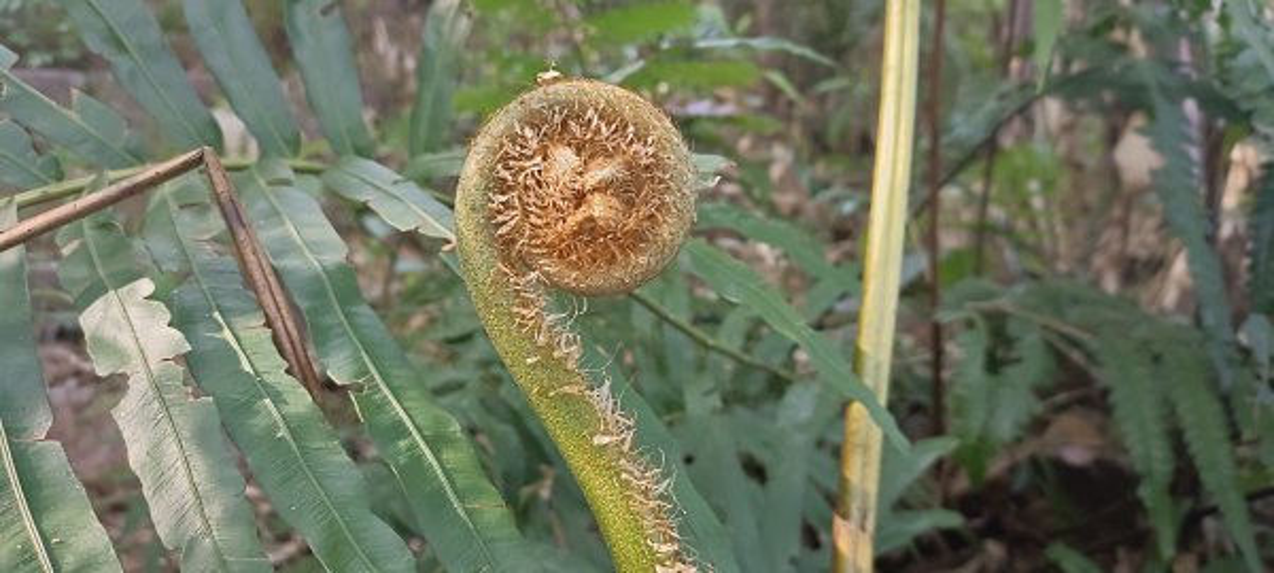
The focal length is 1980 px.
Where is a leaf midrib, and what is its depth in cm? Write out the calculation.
Pixel: (372, 366)
Endpoints: (253, 170), (491, 561)
Apparent span = sqrt((491 - 253)^2 + (561 - 170)^2) = 458 px
Real span: about 8.7 cm
Depth = focal length * real span / apparent span = 1980 * 8.7 / 458 = 37.6 cm
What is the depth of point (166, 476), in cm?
36.4
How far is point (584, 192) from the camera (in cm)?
33.8
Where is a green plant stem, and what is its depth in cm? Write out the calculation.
Pixel: (128, 172)
Endpoints: (18, 194), (325, 166)
Apparent span = sqrt((325 - 18)^2 + (194 - 166)^2) = 308 px
Real span: about 6.7 cm
Depth = focal length * real span / apparent span = 1980 * 6.7 / 308 = 43.1 cm
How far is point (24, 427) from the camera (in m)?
0.37
